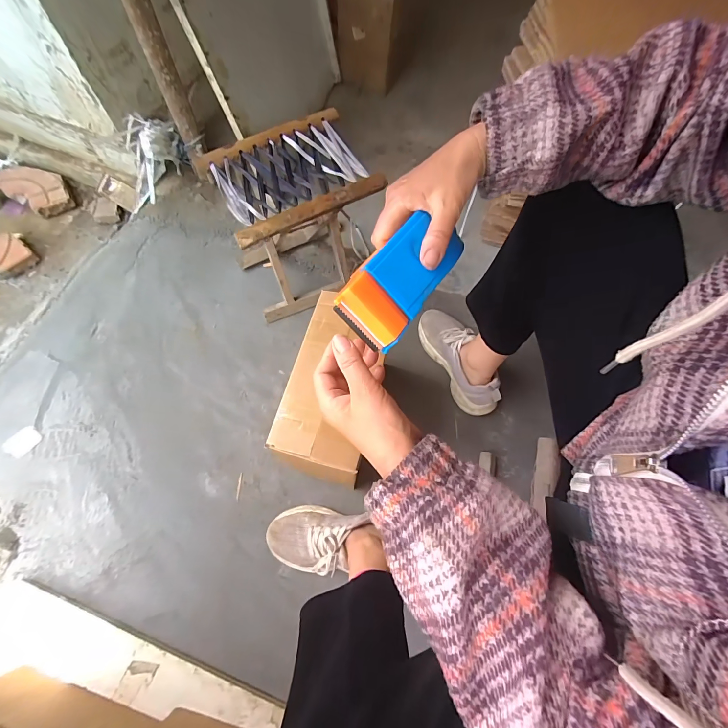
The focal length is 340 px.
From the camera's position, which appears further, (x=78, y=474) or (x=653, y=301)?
(x=78, y=474)

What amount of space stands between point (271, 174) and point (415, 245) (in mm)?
422

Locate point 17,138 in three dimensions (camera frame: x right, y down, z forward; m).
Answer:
(-0.957, -0.623, 0.946)

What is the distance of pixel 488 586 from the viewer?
0.736 feet

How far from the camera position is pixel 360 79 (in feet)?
3.560

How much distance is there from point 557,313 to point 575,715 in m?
0.485

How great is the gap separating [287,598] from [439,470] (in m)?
0.491

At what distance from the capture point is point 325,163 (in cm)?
61.5

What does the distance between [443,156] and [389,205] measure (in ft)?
0.205

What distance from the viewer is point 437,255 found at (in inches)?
11.54

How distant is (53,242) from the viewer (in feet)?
2.912

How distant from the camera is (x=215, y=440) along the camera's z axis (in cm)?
68.1

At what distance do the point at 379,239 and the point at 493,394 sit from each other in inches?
17.62

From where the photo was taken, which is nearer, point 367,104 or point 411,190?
point 411,190

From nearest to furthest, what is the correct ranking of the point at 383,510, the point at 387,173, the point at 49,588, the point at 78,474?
the point at 383,510 → the point at 49,588 → the point at 78,474 → the point at 387,173

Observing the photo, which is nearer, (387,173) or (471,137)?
(471,137)

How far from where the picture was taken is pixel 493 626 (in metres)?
0.220

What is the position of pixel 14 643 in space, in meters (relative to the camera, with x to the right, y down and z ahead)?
(-0.545, 0.435, 0.534)

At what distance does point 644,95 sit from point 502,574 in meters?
0.381

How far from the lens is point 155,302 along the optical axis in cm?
79.6

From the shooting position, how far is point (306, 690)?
30.4 centimetres

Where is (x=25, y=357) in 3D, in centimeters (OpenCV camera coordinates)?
(-71.8, -1.4, 72.6)

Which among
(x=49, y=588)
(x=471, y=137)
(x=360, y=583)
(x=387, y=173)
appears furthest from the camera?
(x=387, y=173)
